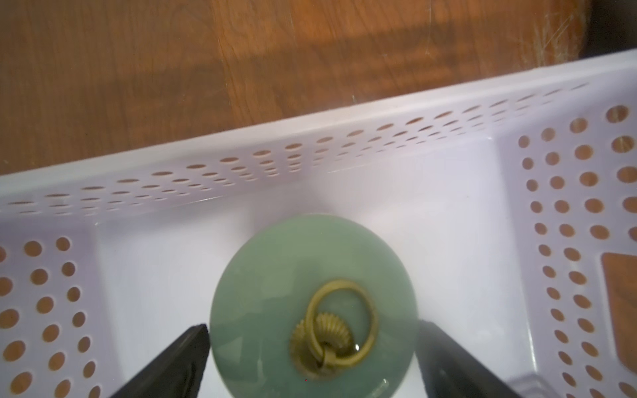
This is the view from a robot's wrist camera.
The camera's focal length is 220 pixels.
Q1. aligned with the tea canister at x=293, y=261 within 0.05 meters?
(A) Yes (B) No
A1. A

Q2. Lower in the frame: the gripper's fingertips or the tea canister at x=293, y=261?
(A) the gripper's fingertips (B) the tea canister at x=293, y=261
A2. A

